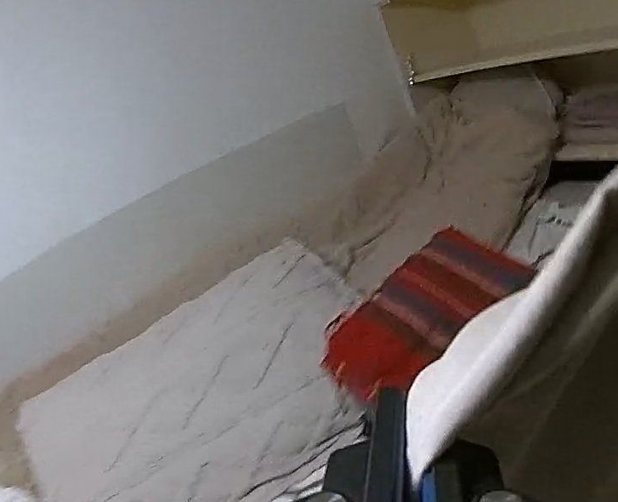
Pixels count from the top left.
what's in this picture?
a tilted view of rumpled beige and pale bedding beside a wall, with a folded red striped cloth on it and a black gripper holding some light fabric in front.
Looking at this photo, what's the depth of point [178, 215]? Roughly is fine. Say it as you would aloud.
one hundred nineteen centimetres
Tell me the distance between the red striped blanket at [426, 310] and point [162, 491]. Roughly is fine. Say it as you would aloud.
forty-eight centimetres
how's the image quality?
it's rather dim and a bit soft and grainy, but the main things are still easy to make out.
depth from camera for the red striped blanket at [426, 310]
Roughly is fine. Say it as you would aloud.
fifty-nine centimetres
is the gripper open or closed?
looks closed, on light fabric
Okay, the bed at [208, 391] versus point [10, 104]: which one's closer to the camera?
the bed at [208, 391]
